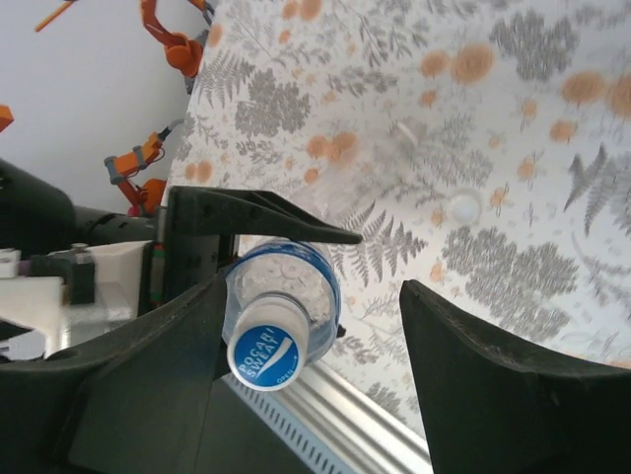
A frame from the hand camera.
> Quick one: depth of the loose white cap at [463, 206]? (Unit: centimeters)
About 39.6cm.
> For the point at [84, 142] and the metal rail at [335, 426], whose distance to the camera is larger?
The point at [84, 142].
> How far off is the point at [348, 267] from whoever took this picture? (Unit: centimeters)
About 47.5cm.
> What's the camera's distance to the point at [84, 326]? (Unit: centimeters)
About 13.9cm.
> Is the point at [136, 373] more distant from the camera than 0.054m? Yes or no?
Yes.
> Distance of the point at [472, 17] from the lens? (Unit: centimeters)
About 40.2cm.
